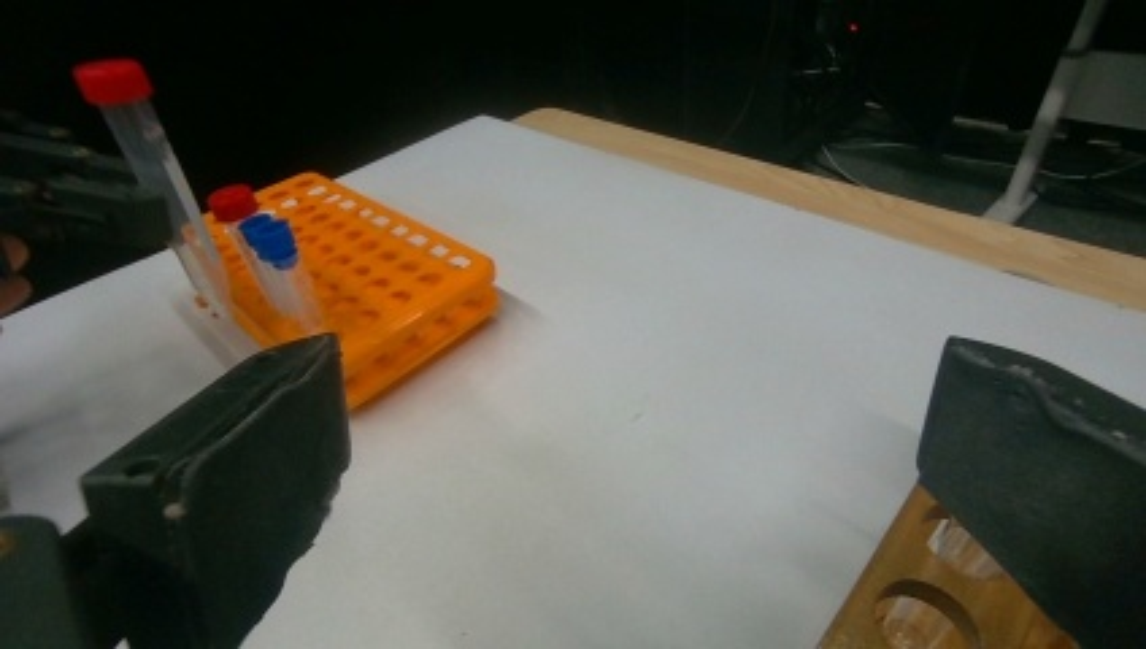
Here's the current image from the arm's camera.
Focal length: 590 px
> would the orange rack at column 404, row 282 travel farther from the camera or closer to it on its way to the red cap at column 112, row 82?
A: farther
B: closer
B: closer
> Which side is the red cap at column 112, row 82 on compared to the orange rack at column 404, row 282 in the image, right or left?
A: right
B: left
B: left
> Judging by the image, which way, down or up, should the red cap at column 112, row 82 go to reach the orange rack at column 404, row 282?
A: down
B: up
A: down
